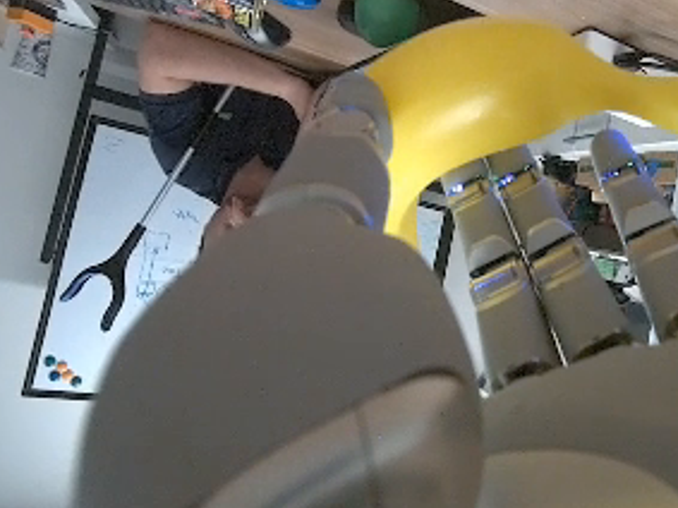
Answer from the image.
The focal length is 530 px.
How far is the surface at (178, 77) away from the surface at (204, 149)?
around 0.19 m
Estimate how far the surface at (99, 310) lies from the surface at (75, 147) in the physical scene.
around 0.47 m
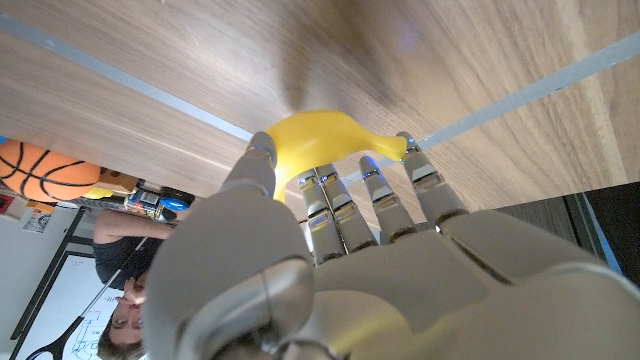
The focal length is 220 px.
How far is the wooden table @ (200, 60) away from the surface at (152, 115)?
around 0.11 m
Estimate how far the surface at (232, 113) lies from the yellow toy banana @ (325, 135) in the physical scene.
around 0.14 m
